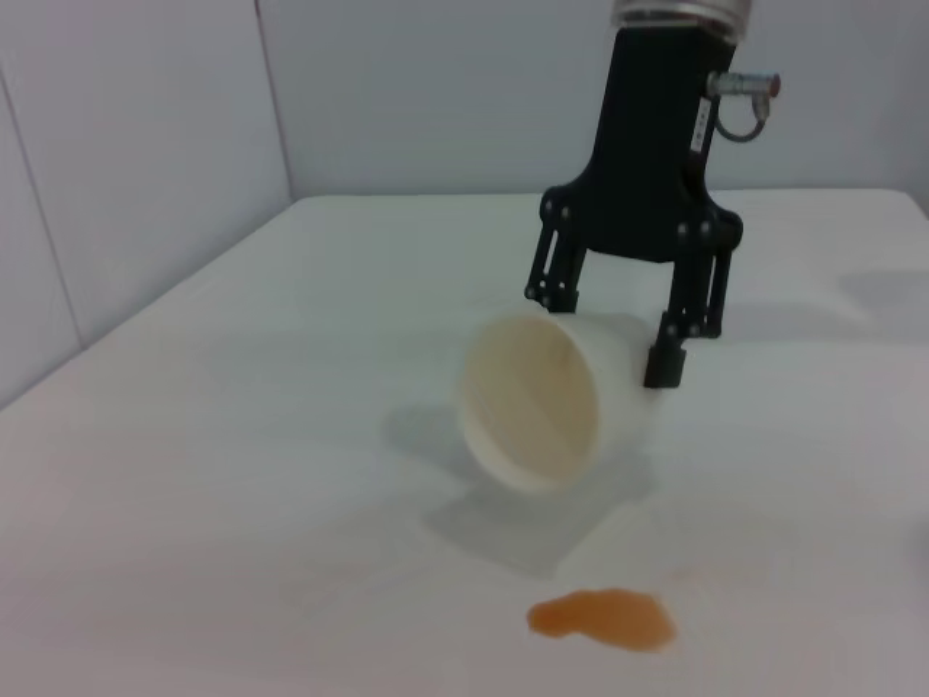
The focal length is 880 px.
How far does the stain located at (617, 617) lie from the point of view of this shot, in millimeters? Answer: That's 345 mm.
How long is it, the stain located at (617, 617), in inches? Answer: It measures roughly 2.1 in.
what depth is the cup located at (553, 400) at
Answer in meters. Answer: Estimated at 0.395 m.
